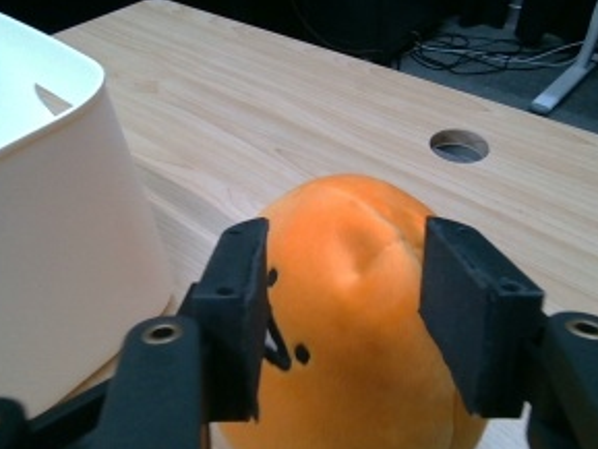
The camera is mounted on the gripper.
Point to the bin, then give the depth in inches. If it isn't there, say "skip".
(25, 181), 6 in

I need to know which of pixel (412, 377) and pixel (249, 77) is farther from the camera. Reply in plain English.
Comparing pixel (249, 77) and pixel (412, 377), the more distant object is pixel (249, 77).

